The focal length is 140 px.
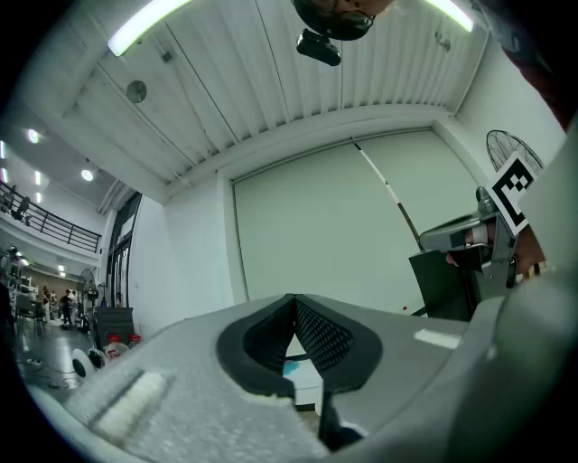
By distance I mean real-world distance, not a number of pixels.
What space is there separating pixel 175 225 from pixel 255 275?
1.271 m

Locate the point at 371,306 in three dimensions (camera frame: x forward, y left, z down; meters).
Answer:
(0.936, -0.679, 0.625)

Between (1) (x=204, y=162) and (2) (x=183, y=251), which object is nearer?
(2) (x=183, y=251)

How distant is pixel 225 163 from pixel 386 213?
194.5 centimetres

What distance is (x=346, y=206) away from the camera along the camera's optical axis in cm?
126.5

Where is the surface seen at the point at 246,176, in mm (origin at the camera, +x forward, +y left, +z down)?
(1687, 567, -706)

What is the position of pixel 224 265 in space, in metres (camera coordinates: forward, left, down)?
(1.136, 0.580, 0.316)

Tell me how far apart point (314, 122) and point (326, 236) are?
1.406 metres

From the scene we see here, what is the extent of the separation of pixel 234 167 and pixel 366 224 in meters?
1.650

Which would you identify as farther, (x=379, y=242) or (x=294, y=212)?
(x=294, y=212)

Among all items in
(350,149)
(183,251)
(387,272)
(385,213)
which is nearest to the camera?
(387,272)

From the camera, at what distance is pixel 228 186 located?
1.594 m

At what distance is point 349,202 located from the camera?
1272 millimetres

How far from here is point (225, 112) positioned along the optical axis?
113.1 cm

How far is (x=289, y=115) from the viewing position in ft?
4.504

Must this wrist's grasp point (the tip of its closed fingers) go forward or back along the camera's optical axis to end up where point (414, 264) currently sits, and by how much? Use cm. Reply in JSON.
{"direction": "forward", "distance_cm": 48.6}

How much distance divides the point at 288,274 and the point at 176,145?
79.31 inches

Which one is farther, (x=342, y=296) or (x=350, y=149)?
(x=350, y=149)

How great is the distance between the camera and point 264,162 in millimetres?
1628

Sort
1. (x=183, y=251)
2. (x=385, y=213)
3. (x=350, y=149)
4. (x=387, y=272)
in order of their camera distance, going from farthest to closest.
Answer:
1. (x=350, y=149)
2. (x=183, y=251)
3. (x=385, y=213)
4. (x=387, y=272)

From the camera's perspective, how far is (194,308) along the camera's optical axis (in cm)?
106.4

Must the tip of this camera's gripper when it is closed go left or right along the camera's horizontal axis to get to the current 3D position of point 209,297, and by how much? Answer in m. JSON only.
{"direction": "left", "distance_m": 0.730}

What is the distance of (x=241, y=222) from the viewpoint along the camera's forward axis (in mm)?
1480

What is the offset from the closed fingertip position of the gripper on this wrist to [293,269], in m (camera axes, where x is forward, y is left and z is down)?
(1.082, -0.028, 0.295)

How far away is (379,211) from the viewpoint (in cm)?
117.3

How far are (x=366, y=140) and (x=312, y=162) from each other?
33.32 inches

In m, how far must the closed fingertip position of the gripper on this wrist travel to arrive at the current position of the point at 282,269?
1.147
